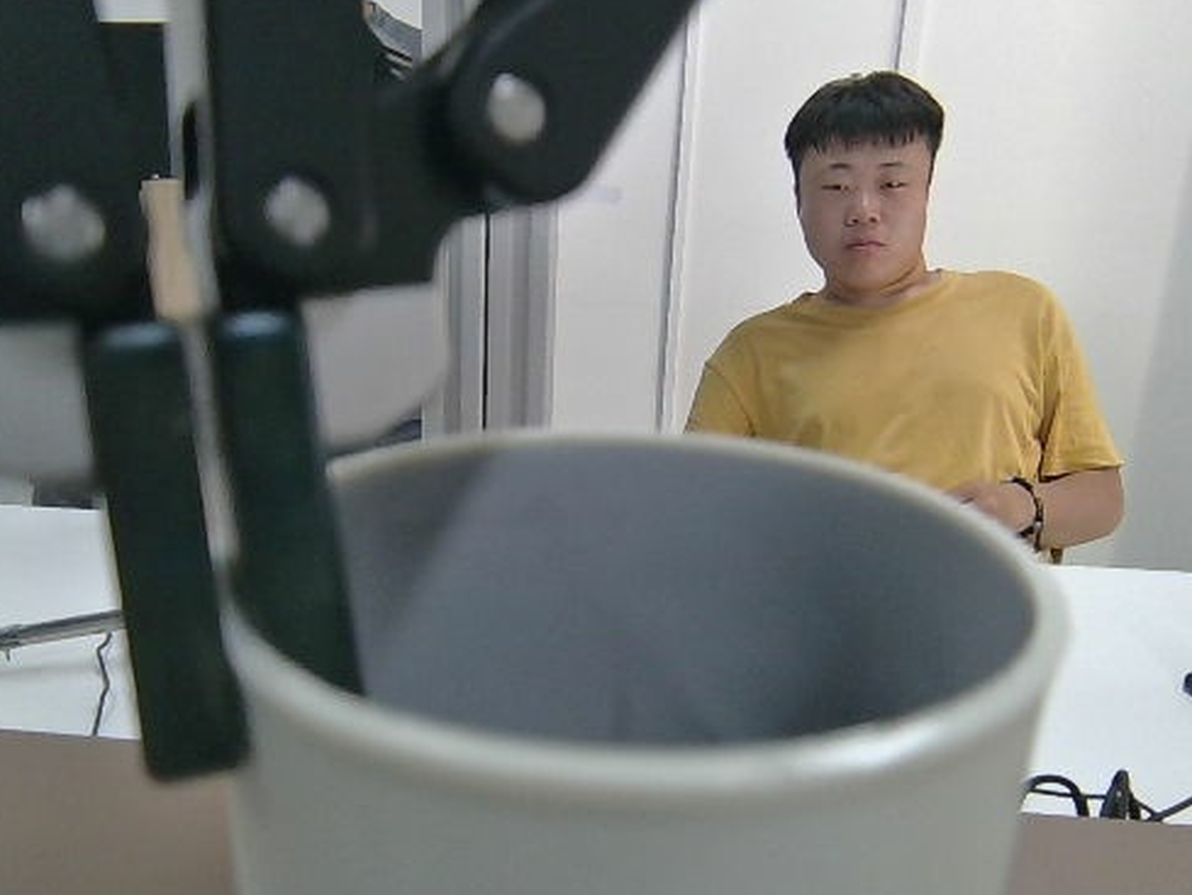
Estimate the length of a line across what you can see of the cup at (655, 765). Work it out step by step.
Physical size ≈ 7.6 cm
Edges: (244, 765), (1022, 765)
Apparent size = 1022 - 244 = 778 px
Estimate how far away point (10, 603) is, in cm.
110.0
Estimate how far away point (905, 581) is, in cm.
14.4
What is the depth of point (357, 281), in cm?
10.2
